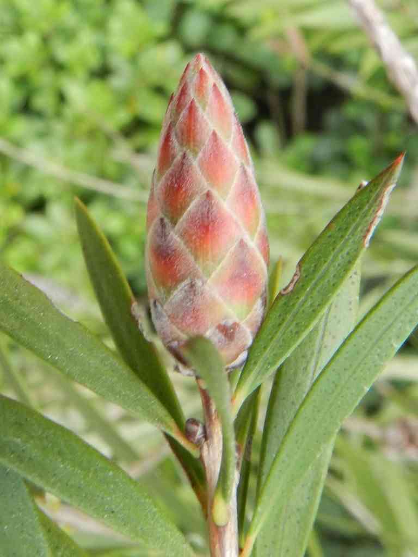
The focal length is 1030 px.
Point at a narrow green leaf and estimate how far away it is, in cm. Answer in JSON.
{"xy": [131, 333], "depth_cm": 10.3}
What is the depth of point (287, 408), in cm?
10.2
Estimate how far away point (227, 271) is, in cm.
8.9
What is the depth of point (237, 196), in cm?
8.9
